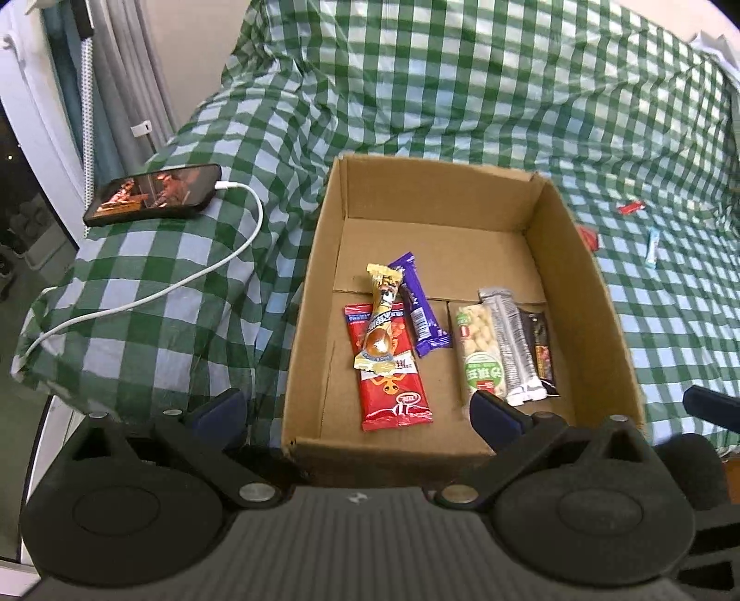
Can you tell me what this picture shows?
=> An open cardboard box holding several packaged snacks sits on green, white and blue checked fabric, with a plugged-in phone to its left and the dark gripper in the foreground.
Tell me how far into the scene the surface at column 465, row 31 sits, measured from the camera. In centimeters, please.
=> 46.9 centimeters
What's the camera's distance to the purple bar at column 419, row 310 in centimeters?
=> 35.4 centimeters
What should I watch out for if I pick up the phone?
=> The white cable plugged into it.
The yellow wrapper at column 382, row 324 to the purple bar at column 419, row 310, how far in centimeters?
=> 5.2 centimeters
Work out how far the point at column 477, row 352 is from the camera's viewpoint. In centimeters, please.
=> 31.9 centimeters
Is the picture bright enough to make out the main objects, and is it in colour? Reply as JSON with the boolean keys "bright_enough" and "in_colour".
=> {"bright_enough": true, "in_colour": true}
